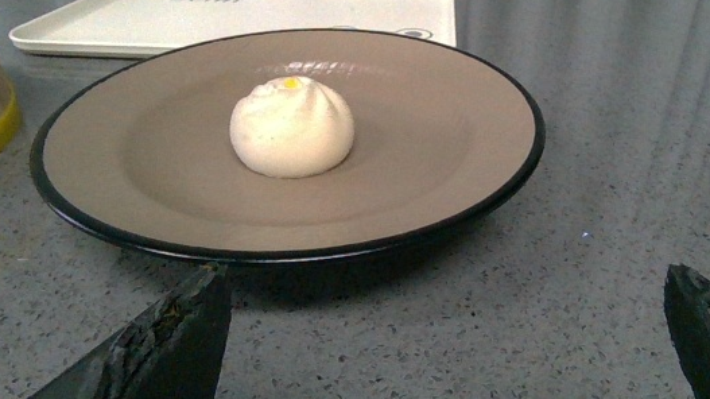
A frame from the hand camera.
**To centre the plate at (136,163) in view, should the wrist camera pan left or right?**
left

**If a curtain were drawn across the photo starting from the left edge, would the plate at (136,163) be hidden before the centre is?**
yes

